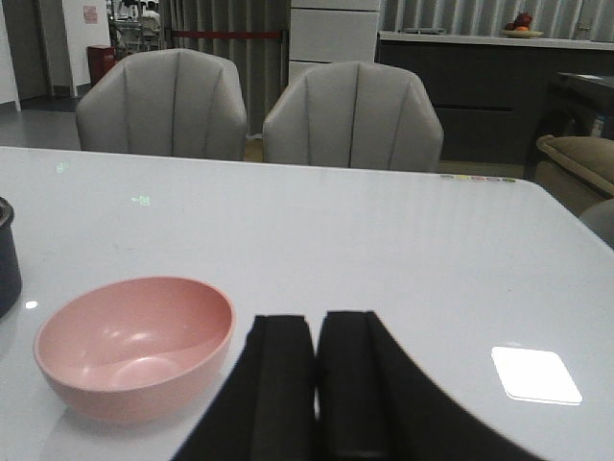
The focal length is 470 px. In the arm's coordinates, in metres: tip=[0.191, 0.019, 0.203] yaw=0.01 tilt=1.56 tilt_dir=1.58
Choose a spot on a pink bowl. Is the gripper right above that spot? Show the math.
Pink bowl: at (133, 341)
Spot straight below the gripper: below the picture
Offset right in the picture ≈ -0.145 m
Offset up in the picture ≈ 0.225 m
Picture right, in the arm's axes = (cos(yaw), sin(yaw)) = (cos(0.01), sin(0.01)) = (1.000, 0.010)
Picture up, in the arm's axes = (-sin(yaw), cos(yaw)) = (-0.010, 1.000)
Move = offset right * picture right + offset up * picture up = -0.145 * (1.000, 0.010) + 0.225 * (-0.010, 1.000) = (-0.147, 0.224) m
Goal = tip + move = (0.191, 0.019) + (-0.147, 0.224) = (0.044, 0.243) m
Length of the move = sqrt((-0.147)^2 + 0.224^2) = 0.268 m
Lined up (within 0.02 m)? 0.268 >= 0.02, so no
